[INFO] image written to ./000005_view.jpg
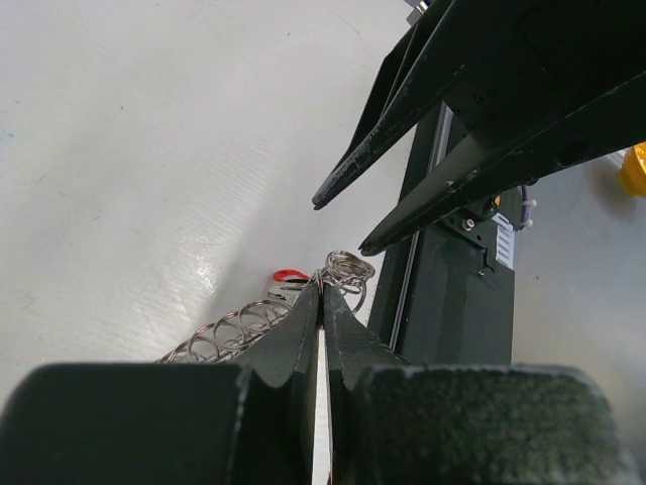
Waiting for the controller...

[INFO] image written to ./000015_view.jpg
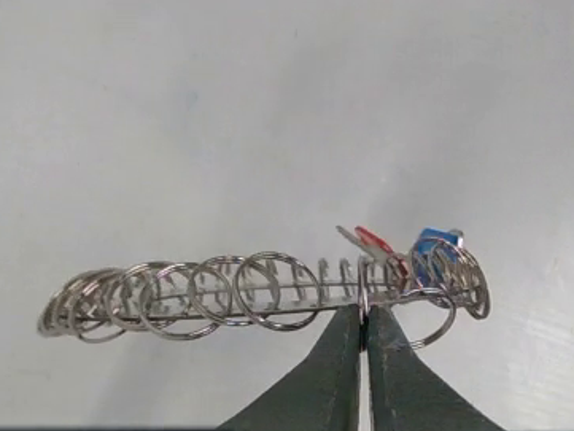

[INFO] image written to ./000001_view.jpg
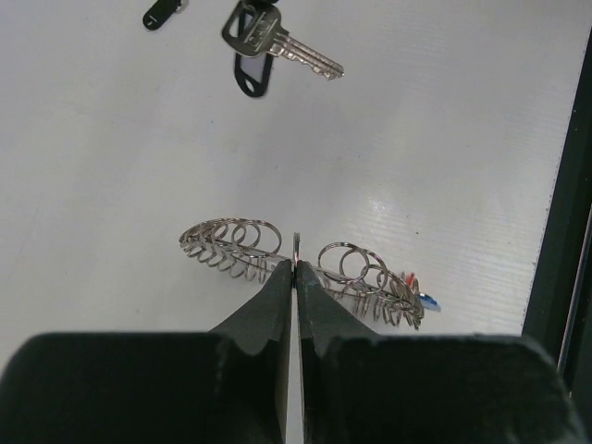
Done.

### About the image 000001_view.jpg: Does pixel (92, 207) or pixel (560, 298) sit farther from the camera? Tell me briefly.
It would be pixel (92, 207).

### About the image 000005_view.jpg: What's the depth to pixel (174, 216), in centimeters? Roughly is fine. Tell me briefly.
That's 30 centimeters.

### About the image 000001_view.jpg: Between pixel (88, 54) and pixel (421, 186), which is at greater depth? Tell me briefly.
I'd go with pixel (88, 54).

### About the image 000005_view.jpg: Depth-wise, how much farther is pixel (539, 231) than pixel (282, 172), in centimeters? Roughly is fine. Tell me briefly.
Pixel (539, 231) is farther by 15 centimeters.

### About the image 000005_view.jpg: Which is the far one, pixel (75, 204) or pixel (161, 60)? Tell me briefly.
Pixel (161, 60) is deeper.

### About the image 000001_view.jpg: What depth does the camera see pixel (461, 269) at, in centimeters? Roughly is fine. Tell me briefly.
It's 28 centimeters away.

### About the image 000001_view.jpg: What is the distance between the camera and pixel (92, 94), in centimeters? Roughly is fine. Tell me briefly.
That's 37 centimeters.

